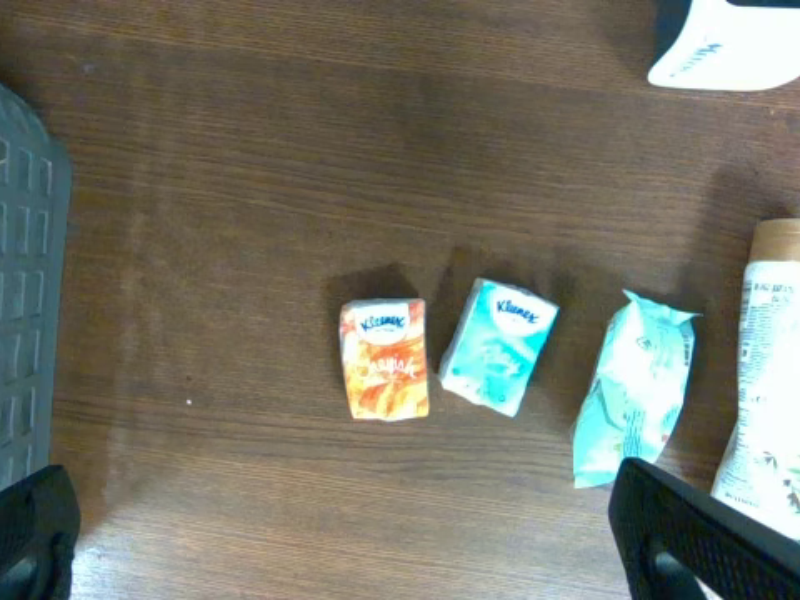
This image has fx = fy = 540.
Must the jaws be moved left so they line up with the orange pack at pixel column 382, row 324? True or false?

false

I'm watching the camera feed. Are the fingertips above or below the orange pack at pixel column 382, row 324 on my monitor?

below

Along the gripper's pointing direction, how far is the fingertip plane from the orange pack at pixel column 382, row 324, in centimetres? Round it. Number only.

23

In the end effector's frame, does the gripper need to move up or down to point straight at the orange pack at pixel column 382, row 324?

down

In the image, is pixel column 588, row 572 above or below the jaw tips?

below

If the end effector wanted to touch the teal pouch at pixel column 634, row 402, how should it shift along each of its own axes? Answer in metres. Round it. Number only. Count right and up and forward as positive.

0.17, -0.13, 0.19

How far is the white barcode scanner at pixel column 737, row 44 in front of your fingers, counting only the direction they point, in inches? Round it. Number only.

10

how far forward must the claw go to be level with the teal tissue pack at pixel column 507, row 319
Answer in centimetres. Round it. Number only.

23

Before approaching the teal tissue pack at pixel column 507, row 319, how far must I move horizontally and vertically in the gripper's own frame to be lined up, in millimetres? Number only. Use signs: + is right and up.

99, -87

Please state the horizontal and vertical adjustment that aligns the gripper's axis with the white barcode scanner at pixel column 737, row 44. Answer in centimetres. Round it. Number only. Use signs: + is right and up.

22, 7

